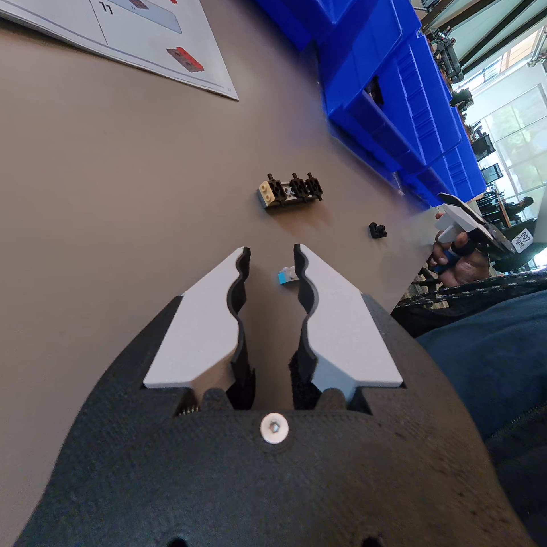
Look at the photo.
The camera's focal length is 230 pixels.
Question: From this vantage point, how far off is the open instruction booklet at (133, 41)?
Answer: The camera is separated from the open instruction booklet at (133, 41) by 14.8cm.

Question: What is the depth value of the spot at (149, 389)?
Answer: The spot at (149, 389) has a depth from the camera of 6.2cm.

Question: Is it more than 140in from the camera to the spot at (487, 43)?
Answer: Yep

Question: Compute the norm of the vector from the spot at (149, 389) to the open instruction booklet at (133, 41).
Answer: Measured in 3D, the distance from the spot at (149, 389) to the open instruction booklet at (133, 41) is 20.9cm.

